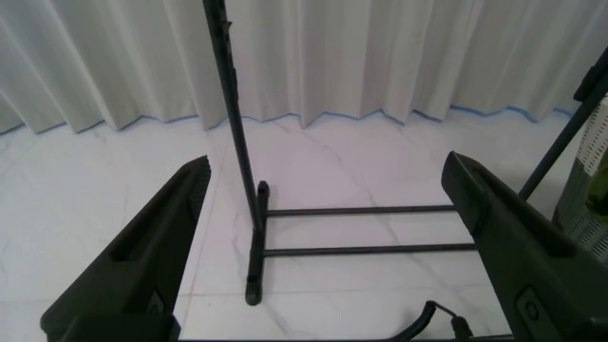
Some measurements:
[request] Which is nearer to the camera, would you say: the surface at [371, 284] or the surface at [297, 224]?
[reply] surface at [371, 284]
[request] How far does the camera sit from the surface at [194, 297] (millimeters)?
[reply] 787
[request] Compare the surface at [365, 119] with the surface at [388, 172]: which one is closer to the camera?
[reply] surface at [388, 172]
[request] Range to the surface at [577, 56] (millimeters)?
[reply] 1116
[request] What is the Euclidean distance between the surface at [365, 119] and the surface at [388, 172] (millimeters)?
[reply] 339
